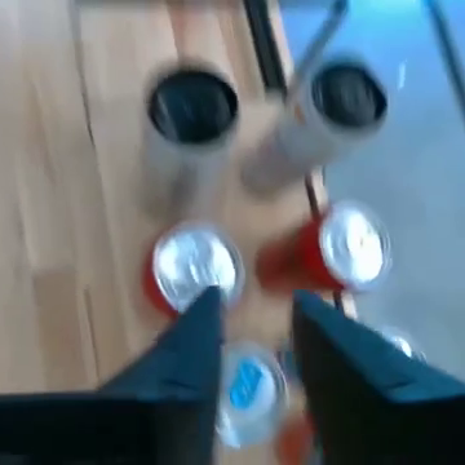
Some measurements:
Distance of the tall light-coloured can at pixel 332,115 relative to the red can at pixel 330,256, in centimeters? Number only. 9.0
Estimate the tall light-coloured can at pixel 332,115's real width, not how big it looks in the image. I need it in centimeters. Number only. 4.9
